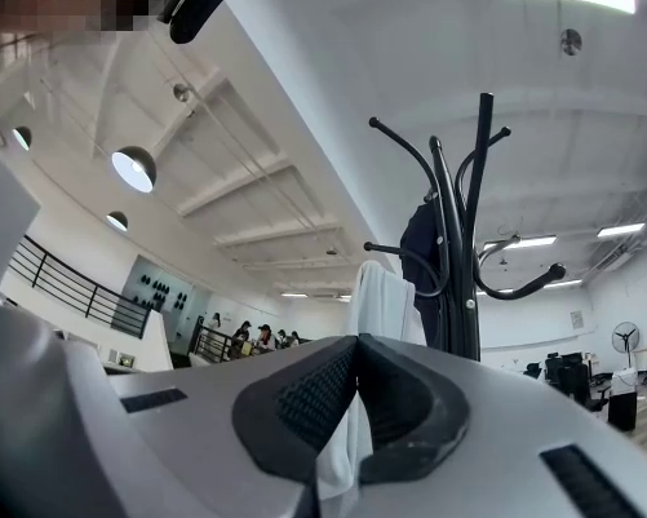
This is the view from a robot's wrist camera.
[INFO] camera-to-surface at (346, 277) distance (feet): 19.2
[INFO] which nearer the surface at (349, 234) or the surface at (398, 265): surface at (349, 234)
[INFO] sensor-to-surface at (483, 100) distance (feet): 0.4
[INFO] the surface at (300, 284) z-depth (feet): 21.9
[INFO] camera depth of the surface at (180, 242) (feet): 16.7
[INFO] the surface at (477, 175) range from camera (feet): 0.5
